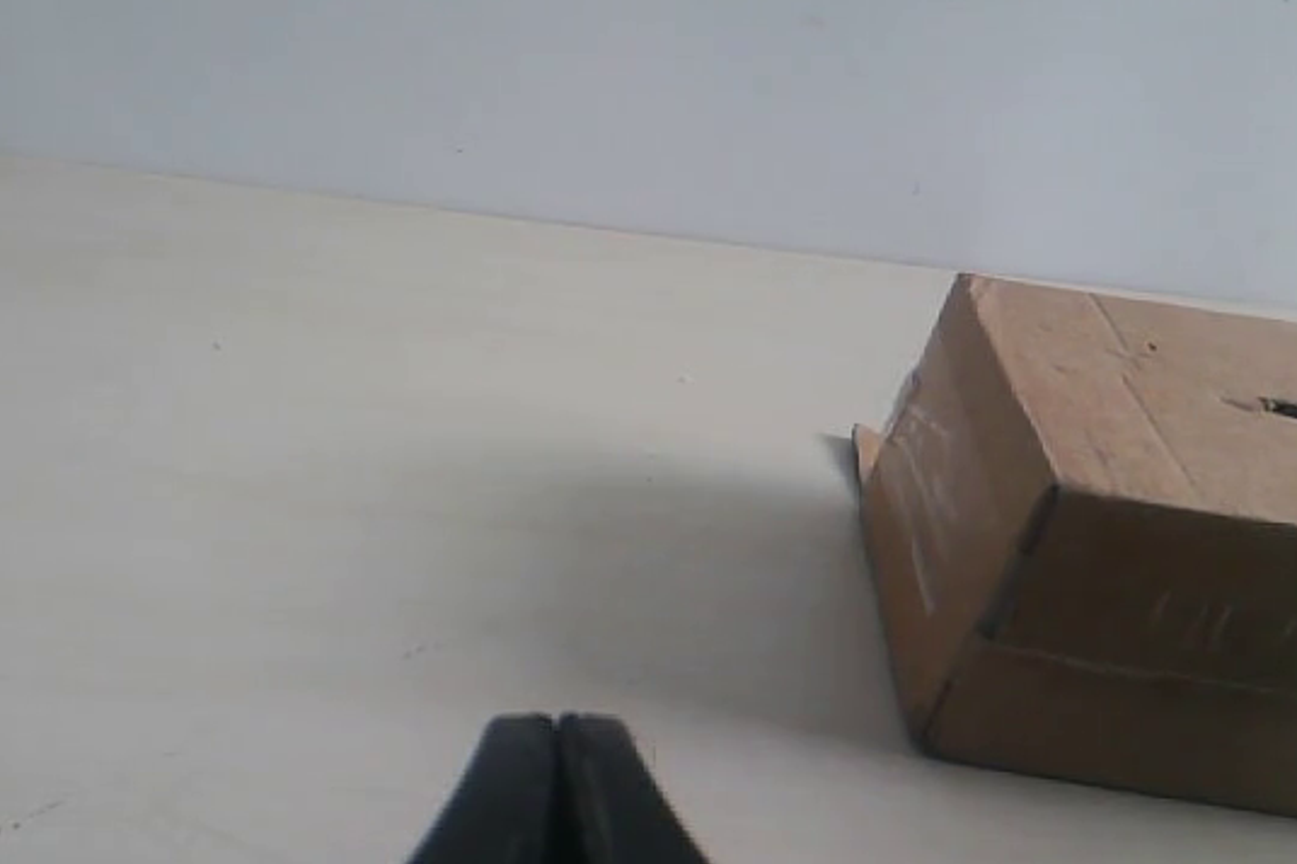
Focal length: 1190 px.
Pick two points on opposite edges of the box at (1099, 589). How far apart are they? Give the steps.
Physical size ~ 16.3 cm
Endpoints: (1072, 780), (1142, 301)
Apparent size = sqrt((1142 - 1072)**2 + (780 - 301)**2) = 484 px
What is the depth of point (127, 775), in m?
0.33
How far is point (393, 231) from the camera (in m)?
0.64
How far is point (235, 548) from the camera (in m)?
0.41
